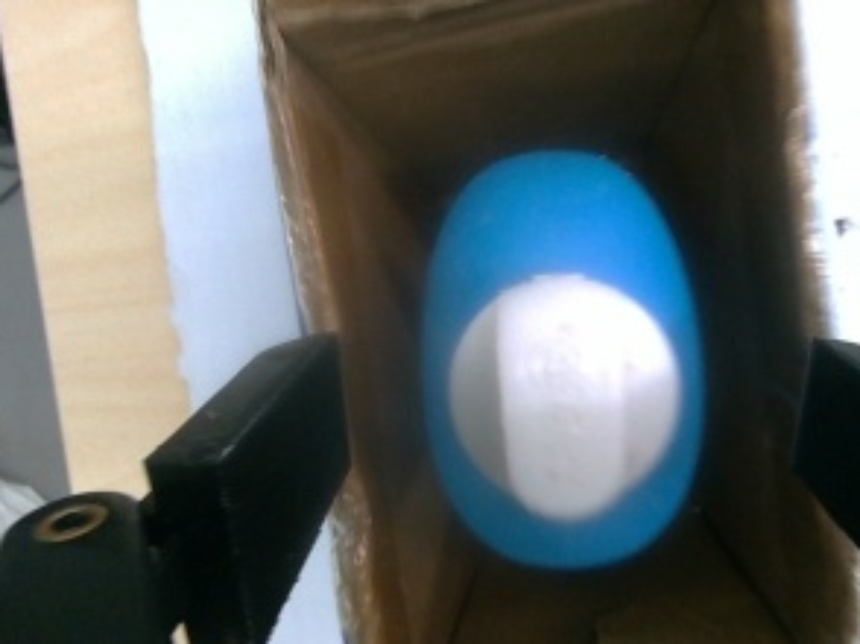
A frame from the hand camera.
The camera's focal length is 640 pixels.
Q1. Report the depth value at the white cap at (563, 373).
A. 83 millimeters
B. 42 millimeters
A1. A.

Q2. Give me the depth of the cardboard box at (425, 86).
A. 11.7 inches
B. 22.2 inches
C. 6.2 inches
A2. C.

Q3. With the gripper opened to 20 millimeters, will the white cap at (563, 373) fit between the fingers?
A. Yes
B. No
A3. B.

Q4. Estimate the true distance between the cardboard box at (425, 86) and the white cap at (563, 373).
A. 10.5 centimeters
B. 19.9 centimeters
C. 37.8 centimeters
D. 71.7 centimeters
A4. A.

